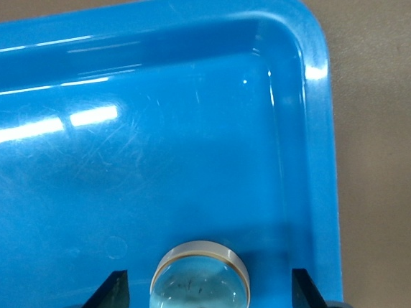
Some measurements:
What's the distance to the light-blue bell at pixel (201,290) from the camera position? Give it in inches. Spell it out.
six inches

